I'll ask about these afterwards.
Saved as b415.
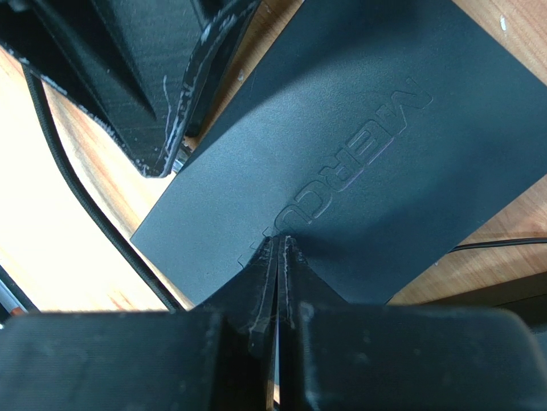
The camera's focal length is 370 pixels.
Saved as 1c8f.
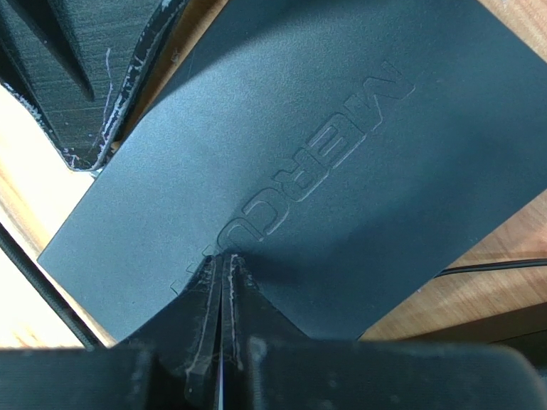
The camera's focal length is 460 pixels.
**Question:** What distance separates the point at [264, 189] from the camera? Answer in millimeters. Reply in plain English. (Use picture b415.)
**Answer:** Close to 150 millimeters.

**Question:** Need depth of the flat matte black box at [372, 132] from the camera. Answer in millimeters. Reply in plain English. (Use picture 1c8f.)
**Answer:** About 136 millimeters from the camera.

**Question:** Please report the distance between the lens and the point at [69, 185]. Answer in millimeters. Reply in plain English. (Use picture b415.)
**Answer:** The point at [69, 185] sits about 198 millimeters away.

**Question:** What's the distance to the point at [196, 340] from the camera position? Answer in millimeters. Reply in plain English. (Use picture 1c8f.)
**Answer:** It's roughly 80 millimeters from the lens.

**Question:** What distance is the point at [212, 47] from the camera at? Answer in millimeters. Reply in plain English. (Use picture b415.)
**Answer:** About 101 millimeters.

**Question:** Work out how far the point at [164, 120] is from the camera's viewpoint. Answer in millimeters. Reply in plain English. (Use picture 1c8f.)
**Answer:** Looks like 145 millimeters.

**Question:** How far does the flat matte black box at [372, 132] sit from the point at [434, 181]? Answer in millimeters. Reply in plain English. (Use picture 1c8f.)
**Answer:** They're about 22 millimeters apart.

